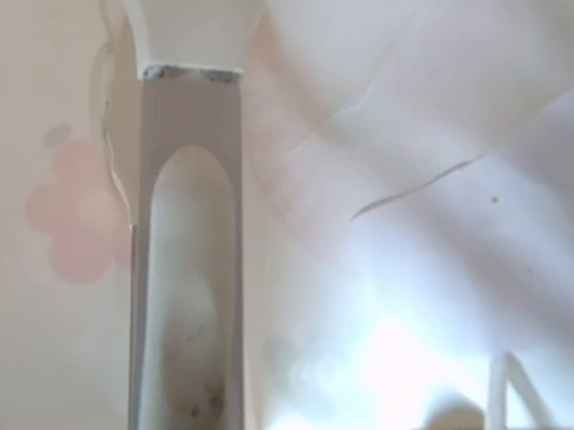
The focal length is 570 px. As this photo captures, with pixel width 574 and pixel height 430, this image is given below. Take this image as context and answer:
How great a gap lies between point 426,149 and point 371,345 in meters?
0.058

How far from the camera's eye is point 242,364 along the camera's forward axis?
8.2 cm

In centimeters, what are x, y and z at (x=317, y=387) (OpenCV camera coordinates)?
(0.9, 5.6, 20.5)

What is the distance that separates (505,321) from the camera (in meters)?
0.149

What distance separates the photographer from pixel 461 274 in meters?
0.156

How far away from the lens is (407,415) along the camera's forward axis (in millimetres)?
174

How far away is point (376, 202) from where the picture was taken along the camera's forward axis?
176 mm

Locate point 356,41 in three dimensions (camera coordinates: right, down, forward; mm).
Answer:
(19, -48, 177)

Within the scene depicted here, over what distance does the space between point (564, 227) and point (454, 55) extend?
46mm

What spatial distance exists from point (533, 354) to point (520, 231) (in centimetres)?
2.7

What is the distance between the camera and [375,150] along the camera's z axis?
175 mm

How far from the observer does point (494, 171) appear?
0.146 metres

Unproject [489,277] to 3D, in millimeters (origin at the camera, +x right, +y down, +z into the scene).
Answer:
(47, 14, 151)

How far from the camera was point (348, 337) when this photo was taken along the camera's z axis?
190 millimetres

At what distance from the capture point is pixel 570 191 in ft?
0.440
